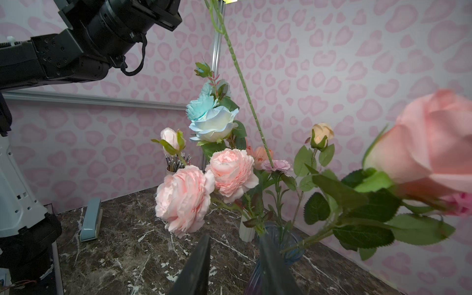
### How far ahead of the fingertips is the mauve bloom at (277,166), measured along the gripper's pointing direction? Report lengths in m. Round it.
Looks like 0.27 m.

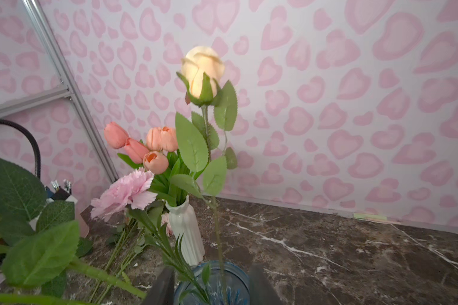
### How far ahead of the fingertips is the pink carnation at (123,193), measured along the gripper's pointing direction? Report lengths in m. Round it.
Looks like 0.10 m.

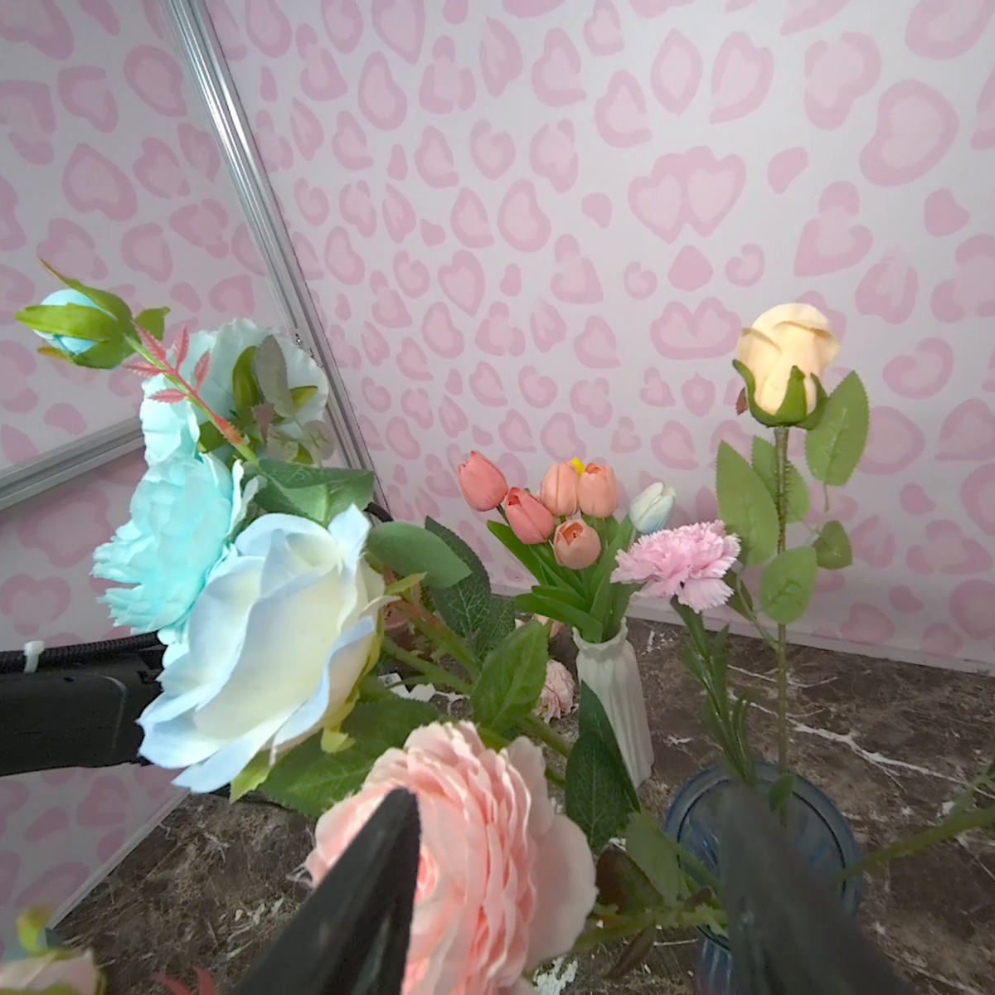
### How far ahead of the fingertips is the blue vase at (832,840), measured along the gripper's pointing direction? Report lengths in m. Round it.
Looks like 0.13 m.

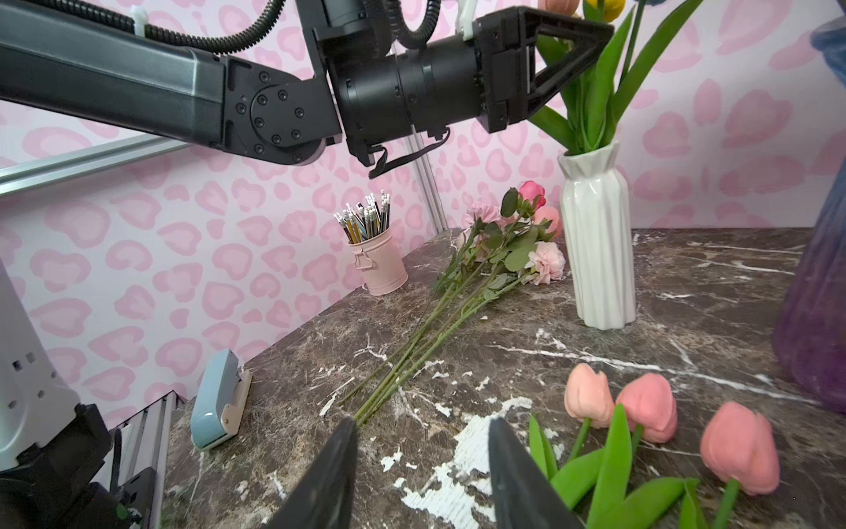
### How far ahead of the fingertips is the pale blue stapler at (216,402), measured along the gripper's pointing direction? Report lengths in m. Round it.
Looks like 0.21 m.

